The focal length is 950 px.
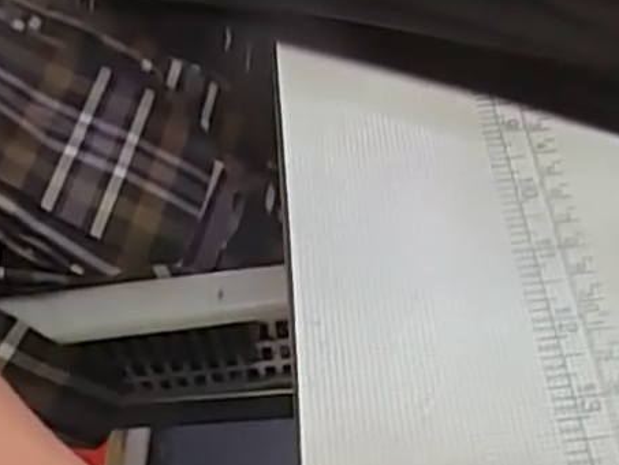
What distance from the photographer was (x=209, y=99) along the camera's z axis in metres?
0.61

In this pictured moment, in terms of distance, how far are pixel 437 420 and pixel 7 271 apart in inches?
9.68

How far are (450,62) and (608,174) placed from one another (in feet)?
0.22

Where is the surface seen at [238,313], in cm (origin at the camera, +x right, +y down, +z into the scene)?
(-3.1, 3.5, 41.5)

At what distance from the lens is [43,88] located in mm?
534

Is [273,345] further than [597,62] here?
Yes

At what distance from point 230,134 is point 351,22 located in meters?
0.28

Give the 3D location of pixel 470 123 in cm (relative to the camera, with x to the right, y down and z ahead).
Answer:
(5.5, -3.7, 32.0)

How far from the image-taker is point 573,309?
0.873ft

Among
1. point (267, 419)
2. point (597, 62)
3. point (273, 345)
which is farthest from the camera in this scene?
point (267, 419)

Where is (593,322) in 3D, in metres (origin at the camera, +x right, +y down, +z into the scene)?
(0.080, 0.025, 0.264)

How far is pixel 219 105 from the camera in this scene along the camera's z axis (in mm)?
611

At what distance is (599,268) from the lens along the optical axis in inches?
10.88

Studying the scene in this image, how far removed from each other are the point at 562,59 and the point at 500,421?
0.425 ft

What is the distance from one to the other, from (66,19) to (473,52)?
32.7 centimetres

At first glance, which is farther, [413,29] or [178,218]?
[178,218]

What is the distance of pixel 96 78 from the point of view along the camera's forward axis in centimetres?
54.2

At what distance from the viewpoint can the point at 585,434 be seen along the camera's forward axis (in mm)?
239

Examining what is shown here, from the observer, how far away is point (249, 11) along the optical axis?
0.34 meters

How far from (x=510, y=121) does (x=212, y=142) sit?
0.964ft

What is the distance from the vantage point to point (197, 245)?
20.60 inches

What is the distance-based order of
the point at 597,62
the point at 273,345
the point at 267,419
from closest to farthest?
the point at 597,62 → the point at 273,345 → the point at 267,419

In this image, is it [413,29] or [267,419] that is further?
[267,419]
